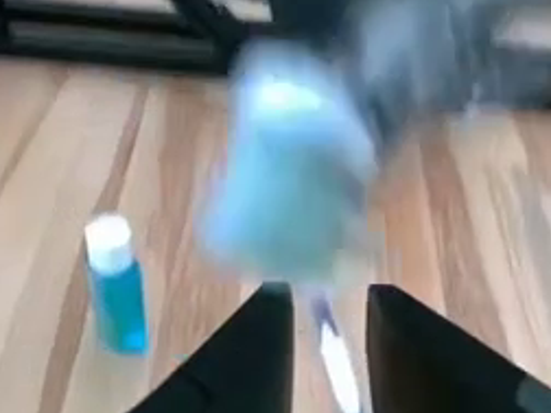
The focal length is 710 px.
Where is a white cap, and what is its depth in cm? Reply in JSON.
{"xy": [110, 230], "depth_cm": 35.7}
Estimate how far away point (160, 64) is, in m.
0.610
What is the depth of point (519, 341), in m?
0.439
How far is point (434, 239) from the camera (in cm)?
49.6
